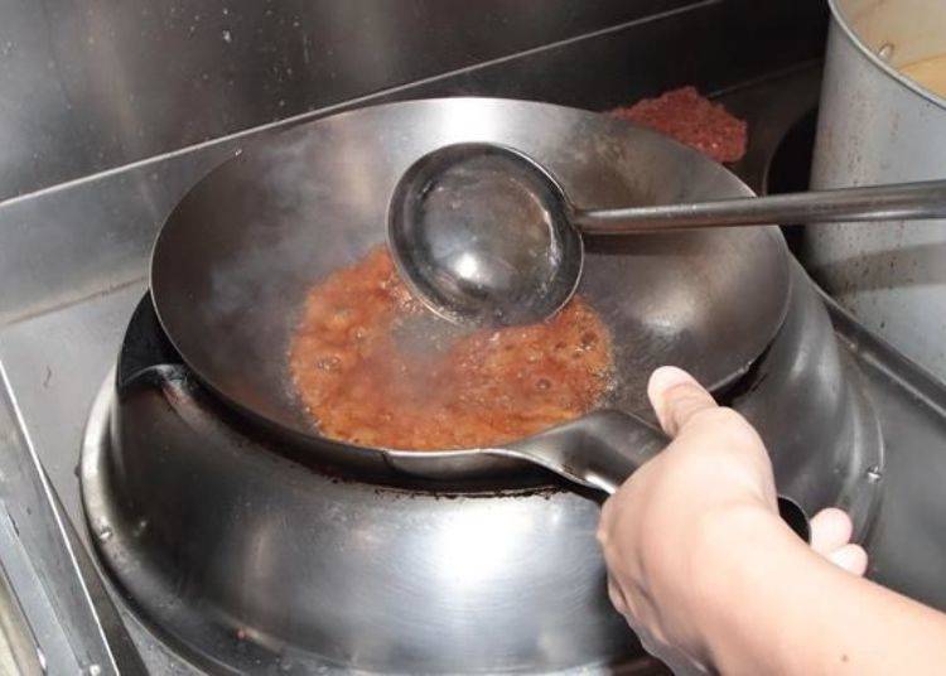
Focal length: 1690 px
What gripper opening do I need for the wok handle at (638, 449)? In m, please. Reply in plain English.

The wok handle at (638, 449) has a width of 0.038 m.

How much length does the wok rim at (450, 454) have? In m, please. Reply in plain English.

A ruler laid along the wok rim at (450, 454) would read about 0.312 m.

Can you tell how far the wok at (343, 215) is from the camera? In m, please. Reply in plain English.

The z-distance from the camera to the wok at (343, 215) is 1.128 m.

